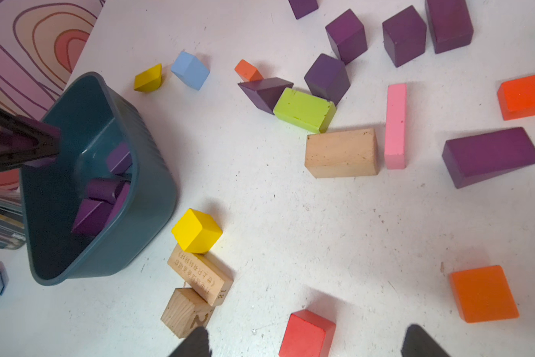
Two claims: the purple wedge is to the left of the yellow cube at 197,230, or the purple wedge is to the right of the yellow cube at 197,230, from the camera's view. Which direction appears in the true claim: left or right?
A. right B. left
A
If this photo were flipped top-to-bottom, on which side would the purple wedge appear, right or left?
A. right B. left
A
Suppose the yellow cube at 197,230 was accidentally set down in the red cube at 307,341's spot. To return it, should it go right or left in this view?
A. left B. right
A
